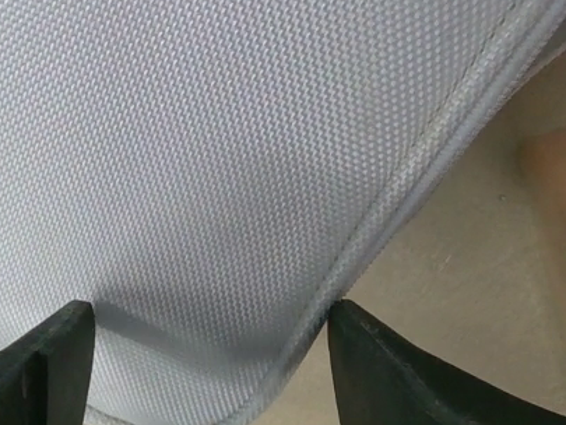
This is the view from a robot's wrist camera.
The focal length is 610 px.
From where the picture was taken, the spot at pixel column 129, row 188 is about 13.5 cm away.
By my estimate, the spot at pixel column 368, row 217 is 13.1 cm from the camera.
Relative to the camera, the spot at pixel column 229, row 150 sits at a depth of 12.9 cm.
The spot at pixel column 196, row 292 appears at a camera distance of 14.3 cm.
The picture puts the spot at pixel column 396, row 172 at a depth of 12.7 cm.
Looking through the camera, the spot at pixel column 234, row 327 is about 14.6 cm away.
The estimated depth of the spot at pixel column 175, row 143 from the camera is 13.0 cm.
